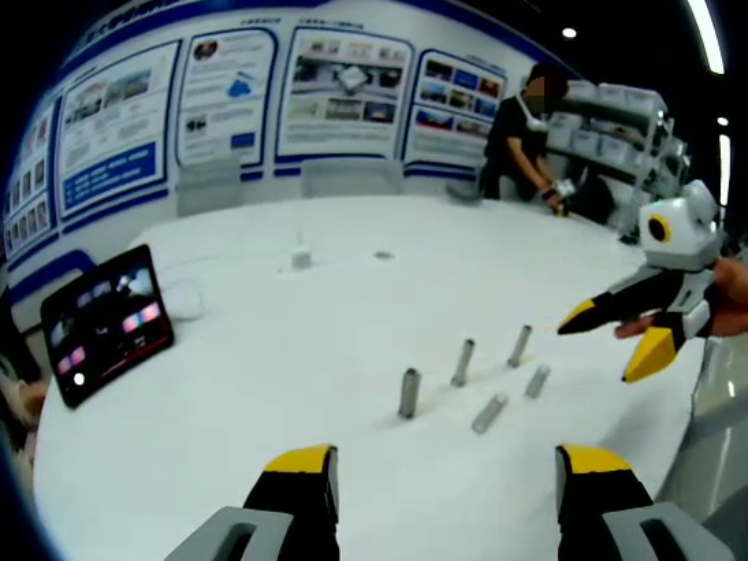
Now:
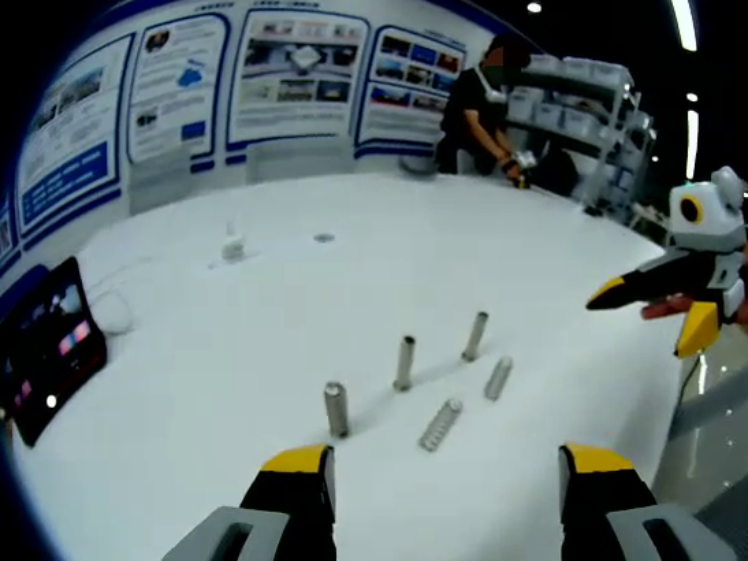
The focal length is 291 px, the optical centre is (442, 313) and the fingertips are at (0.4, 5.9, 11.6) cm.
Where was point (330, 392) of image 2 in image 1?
[408, 376]
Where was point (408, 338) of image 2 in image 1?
[469, 341]
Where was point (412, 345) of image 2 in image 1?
[472, 347]
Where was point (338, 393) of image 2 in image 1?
[414, 378]
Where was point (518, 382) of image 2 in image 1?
[555, 385]
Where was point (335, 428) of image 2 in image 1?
[403, 410]
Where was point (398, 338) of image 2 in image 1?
[460, 341]
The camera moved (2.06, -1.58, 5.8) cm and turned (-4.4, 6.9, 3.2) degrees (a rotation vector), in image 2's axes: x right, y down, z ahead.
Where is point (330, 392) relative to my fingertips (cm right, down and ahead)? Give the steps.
In image 1: (408, 376)
Lens distortion: too large to triangulate
Depth: about 17.6 cm
Right of the camera: about -7.4 cm
Down from the camera: about 5.2 cm
From the fingertips = (right, down, depth) - fingertips = (-7.4, 5.2, 17.6) - (0.4, 5.9, 11.6) = (-7.8, -0.7, 6.0) cm
If I closed now, would that point be between the fingertips? no
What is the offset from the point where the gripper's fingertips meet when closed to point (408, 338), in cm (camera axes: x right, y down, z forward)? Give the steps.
In image 1: (469, 341)
Lens distortion: small
Without the rotation = (469, 341) rotated by (4.4, -6.9, -3.2) degrees = (435, 318)
Parallax in x = 435 - 408 = 27 px
Pixels from centre = 435 - 442 = -7 px
Depth = (focal length * move right - pixels from centre * move ahead) / parallax = (291 * 2.06 - (-7) * 5.8) / 27 = (599.46 - (-40.6)) / 27 = 640.06 / 27 = 23.7 cm
Right of the camera = (x - centre x) * depth / focal length = (408 - 442) * 23.7 / 291 = -2.8 cm
Down from the camera = (y - centre y) * depth / focal length = (338 - 313) * 23.7 / 291 = 2.0 cm
From the fingertips = (right, down, depth) - fingertips = (-2.8, 2.0, 23.7) - (0.4, 5.9, 11.6) = (-3.2, -3.9, 12.1) cm
If I closed now, would that point be between the fingertips? no
